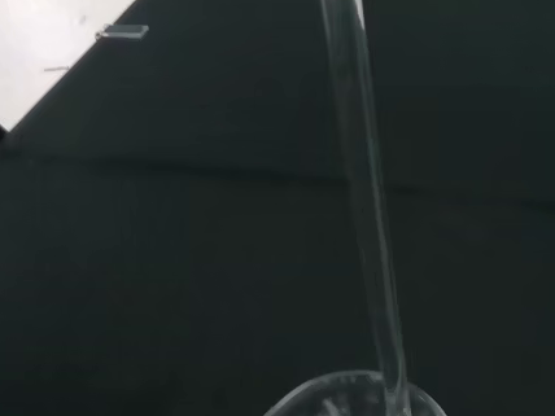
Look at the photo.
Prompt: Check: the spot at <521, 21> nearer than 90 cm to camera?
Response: yes

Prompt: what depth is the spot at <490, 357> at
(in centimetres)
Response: 39.5 cm.

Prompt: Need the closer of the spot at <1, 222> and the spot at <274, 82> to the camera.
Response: The spot at <1, 222> is in front.

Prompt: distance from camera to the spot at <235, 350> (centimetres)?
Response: Maybe 42.3 cm.

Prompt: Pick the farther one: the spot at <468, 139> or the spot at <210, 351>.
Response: The spot at <468, 139> is further away.

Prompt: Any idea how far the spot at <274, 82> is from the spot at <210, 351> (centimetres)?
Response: 27.0 cm

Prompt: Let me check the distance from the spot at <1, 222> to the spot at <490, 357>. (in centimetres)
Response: Looks like 33.4 cm.

